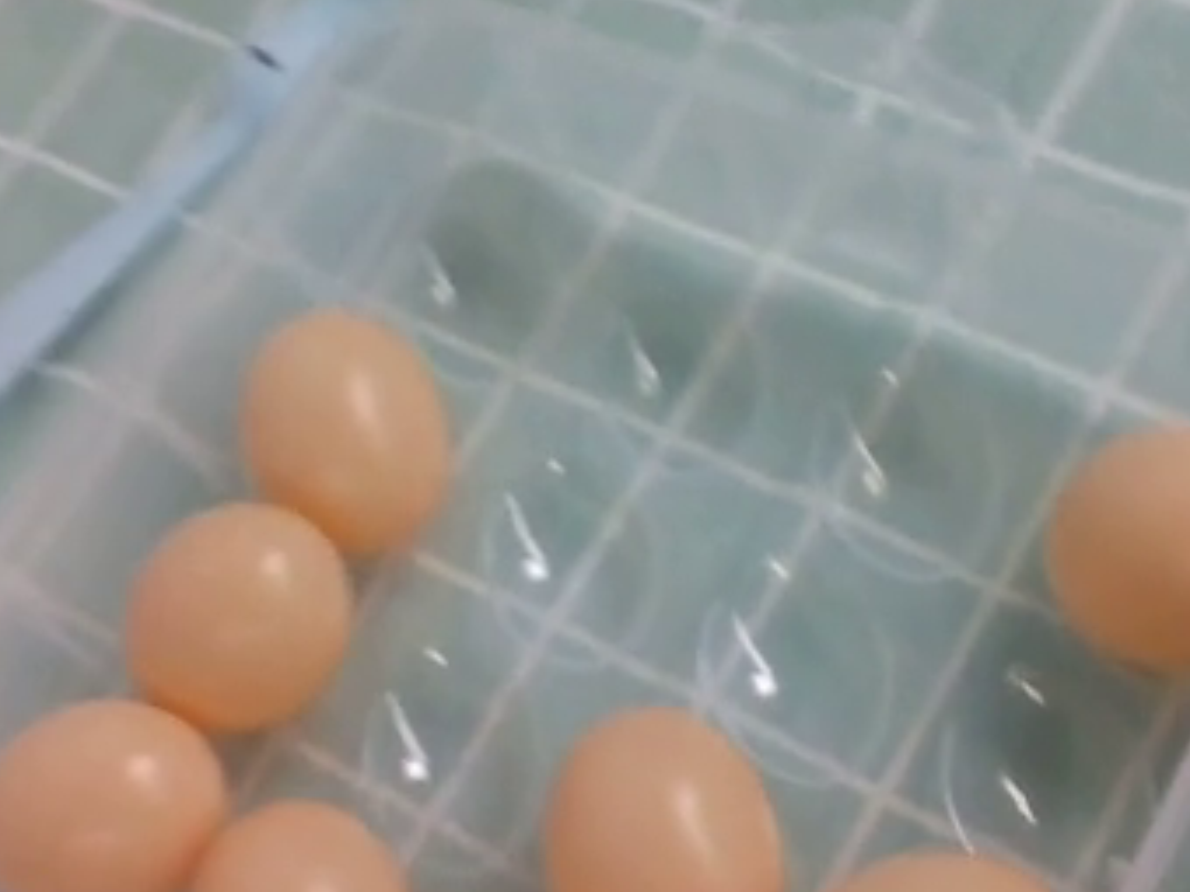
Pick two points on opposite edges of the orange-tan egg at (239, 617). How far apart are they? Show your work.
Real span ≈ 4.5 cm
Endpoints: (186, 716), (295, 516)
Span in pixels = sqrt((295 - 186)^2 + (716 - 516)^2) = 228 px
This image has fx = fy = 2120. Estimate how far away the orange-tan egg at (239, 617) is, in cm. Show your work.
Distance from the camera = focal length * real span / span in pixels = 2120 * 4.5 / 228 = 41.8 cm
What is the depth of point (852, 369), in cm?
45.4
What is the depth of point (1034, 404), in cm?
43.4
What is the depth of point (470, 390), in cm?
47.8
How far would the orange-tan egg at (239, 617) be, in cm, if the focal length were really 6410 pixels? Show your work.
Distance from the camera = focal length * real span / span in pixels = 6410 * 4.5 / 228 = 126.5 cm
